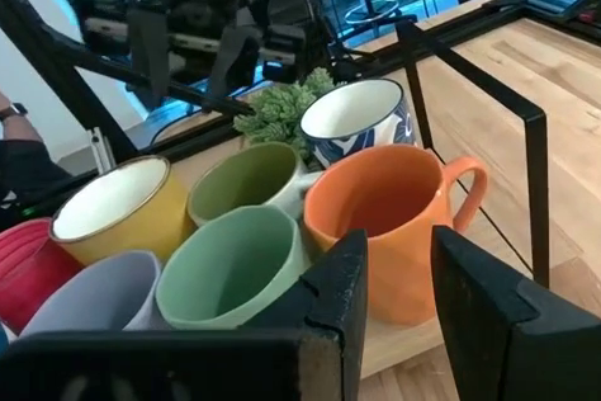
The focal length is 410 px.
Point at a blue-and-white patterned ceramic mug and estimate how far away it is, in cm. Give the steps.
Location: (346, 117)
Endpoints: (306, 134), (407, 105)
Size in pixels = √((407 − 306)² + (134 − 105)²) = 105 px
Actual size ≈ 8.0 cm
Depth = focal length × actual size ÷ size in pixels = 410 × 8.0 ÷ 105 = 31.2 cm
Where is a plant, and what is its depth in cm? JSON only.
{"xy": [282, 102], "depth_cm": 41.6}
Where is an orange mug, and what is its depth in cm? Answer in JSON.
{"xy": [381, 192], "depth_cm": 28.9}
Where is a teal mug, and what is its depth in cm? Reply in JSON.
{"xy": [240, 262], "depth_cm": 28.4}
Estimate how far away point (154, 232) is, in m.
0.291
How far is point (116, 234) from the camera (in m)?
0.276
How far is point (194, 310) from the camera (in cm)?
25.7
